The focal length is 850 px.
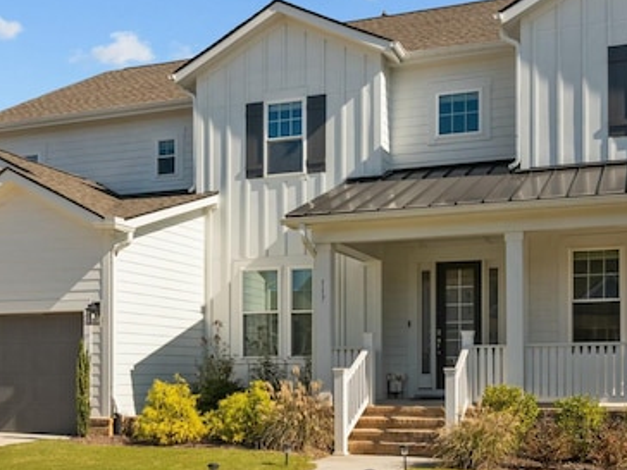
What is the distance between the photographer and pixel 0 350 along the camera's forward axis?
53.1ft

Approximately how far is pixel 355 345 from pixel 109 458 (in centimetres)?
504

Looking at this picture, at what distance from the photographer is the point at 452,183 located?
13949 mm

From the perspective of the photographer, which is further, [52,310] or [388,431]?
[52,310]

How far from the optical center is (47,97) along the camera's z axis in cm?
2153

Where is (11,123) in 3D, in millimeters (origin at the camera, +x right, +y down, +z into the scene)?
(-6884, -2545, 19847)

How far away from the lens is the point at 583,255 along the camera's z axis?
13979 mm

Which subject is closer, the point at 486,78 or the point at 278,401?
the point at 278,401

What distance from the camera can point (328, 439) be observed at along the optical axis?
1268 centimetres

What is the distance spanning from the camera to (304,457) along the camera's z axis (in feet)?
39.4

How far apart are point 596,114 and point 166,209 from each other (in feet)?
25.1

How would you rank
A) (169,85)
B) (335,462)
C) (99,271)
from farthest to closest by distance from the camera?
(169,85)
(99,271)
(335,462)

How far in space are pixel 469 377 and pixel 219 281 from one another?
583 cm

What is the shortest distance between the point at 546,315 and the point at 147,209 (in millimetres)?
7258

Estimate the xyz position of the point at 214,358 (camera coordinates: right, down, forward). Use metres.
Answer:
(-1.85, 2.32, 15.90)

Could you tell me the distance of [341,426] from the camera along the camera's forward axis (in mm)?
12456

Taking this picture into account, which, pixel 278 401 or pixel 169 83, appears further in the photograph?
pixel 169 83

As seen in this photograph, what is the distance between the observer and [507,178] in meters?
13.8

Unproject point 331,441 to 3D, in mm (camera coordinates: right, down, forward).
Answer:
(275, 3118, 12689)

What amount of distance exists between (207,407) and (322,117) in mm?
5737

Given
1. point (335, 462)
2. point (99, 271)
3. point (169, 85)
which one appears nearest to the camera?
point (335, 462)

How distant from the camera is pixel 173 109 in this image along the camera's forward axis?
1814 cm

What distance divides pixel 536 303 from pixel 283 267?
187 inches
